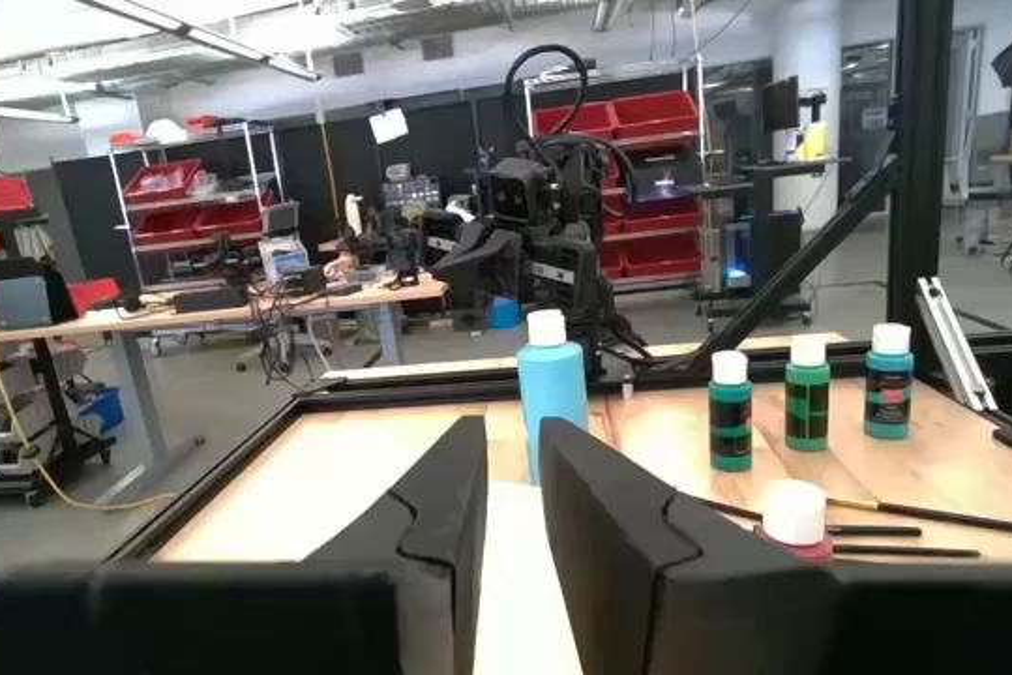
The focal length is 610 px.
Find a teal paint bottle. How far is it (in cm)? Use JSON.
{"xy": [889, 359], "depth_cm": 51.8}
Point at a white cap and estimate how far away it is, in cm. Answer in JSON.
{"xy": [793, 514], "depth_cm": 30.0}
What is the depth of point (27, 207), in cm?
257.4
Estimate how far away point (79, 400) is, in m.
2.977
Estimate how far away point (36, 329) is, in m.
2.284
